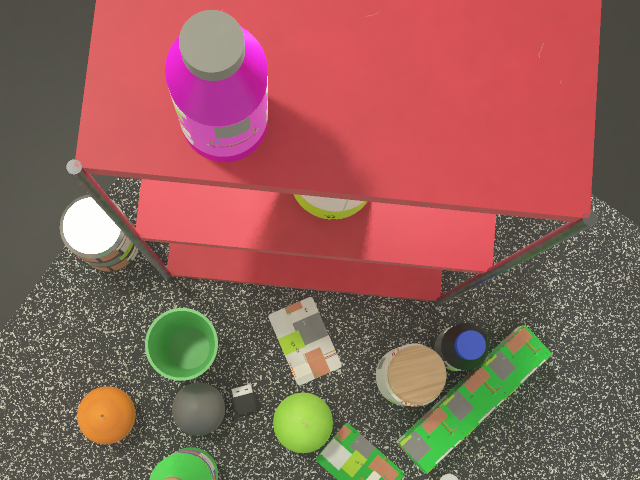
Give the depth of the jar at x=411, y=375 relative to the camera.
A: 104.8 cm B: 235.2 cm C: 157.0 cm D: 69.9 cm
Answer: A
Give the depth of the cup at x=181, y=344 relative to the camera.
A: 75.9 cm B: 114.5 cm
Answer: B
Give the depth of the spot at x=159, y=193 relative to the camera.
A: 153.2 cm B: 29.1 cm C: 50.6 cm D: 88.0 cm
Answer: D
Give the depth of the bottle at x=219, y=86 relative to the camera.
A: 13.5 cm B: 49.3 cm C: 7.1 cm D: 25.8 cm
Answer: B
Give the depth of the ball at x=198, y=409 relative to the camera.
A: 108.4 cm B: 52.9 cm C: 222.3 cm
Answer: A
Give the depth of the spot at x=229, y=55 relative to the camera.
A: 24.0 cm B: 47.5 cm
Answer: B
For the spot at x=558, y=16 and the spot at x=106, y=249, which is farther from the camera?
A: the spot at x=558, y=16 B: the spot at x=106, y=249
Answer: B
